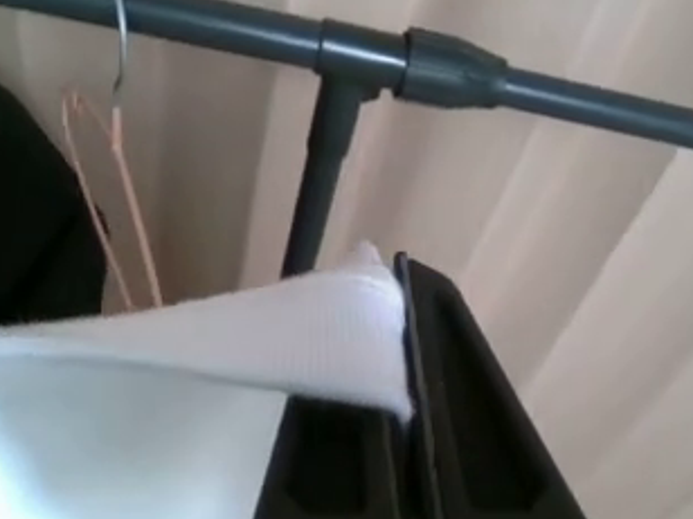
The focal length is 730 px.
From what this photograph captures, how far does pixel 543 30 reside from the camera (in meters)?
0.615

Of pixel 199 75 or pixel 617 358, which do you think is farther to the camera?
pixel 617 358

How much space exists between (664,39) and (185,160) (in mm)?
453

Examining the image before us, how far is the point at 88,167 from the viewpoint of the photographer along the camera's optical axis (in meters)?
0.723

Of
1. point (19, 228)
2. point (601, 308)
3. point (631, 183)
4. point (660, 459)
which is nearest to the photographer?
point (19, 228)

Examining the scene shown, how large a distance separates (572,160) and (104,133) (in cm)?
45.1

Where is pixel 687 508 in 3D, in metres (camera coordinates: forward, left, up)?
(1.187, -0.566, -0.415)

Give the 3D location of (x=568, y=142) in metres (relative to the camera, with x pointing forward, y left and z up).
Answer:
(0.702, -0.209, 0.109)

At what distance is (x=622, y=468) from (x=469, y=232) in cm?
55.8

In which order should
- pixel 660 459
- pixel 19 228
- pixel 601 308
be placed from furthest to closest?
pixel 660 459, pixel 601 308, pixel 19 228

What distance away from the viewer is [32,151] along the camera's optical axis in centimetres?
56.2

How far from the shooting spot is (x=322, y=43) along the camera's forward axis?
1.093ft

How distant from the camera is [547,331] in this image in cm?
89.1

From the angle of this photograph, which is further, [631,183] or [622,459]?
[622,459]

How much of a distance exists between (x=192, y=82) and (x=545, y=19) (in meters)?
0.314

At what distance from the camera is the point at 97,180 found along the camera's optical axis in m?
0.740

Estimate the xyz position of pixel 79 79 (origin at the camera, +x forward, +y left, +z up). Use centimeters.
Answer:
(65.9, 23.8, 16.0)

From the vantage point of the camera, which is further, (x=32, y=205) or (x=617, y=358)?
(x=617, y=358)

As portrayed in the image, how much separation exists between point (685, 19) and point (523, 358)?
453 millimetres

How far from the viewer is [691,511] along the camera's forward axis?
3.911ft

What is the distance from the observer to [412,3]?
63.9 cm

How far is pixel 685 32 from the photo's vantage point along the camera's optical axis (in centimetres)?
61.9

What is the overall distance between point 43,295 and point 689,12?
0.588 meters
